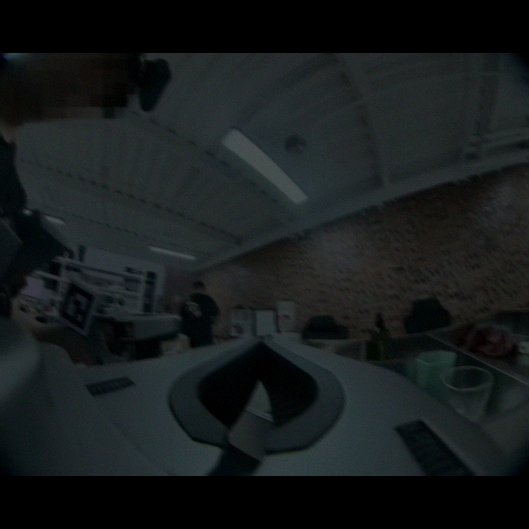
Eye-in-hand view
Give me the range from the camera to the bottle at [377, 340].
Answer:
0.39 m.
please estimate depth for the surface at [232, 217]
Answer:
3.50 m.
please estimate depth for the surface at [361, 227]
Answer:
2.20 m.
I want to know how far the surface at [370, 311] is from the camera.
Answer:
1.85 m.
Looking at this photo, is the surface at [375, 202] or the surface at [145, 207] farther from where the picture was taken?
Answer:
The surface at [145, 207].
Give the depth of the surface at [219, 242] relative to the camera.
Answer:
4.74 m.
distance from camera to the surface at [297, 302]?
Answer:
2.72 m.
